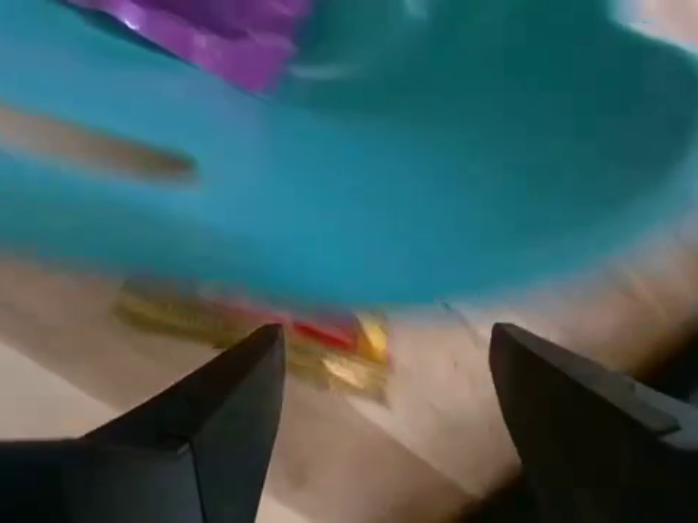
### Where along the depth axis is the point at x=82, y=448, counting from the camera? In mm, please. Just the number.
38

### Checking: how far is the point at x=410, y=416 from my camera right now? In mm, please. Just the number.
156

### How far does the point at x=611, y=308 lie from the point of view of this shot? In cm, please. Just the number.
14.9

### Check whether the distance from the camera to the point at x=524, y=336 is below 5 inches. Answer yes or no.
Yes.

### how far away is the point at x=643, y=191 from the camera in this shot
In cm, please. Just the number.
13.3

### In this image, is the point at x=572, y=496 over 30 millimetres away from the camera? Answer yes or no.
Yes.

